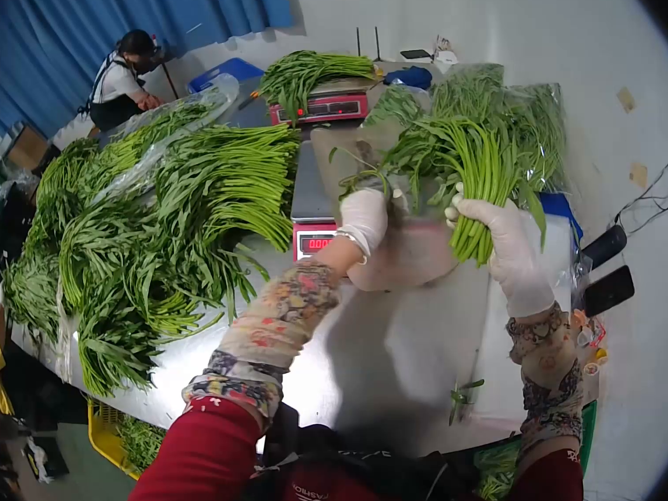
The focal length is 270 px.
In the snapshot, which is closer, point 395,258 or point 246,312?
point 246,312

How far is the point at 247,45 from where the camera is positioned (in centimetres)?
150.2

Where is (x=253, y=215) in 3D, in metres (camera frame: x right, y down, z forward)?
(-0.177, -0.078, 0.574)

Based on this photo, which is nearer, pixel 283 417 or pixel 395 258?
pixel 283 417

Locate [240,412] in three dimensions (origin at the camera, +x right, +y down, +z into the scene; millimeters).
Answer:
(-73, 131, 180)

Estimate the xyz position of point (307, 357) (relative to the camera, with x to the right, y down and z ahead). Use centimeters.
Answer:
(-5.0, 21.2, 50.3)

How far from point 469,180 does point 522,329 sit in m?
0.178

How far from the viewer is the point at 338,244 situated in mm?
349

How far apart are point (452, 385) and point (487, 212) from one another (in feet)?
1.213

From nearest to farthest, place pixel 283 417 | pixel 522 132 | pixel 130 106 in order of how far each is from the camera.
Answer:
1. pixel 283 417
2. pixel 522 132
3. pixel 130 106

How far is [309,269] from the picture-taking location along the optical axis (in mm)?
308

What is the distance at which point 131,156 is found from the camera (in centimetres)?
68.3

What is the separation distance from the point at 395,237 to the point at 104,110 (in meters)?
2.214

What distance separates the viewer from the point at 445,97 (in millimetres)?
625

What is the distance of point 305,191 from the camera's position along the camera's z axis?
0.531 m

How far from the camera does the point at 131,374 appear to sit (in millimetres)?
469

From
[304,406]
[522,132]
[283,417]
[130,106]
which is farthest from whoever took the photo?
[130,106]

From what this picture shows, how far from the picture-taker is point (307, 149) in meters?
0.567

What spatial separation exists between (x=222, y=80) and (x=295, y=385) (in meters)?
1.089

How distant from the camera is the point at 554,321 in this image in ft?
0.669

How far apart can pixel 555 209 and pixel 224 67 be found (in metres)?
2.105

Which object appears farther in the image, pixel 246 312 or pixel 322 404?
pixel 322 404

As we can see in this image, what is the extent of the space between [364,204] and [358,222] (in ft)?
0.100
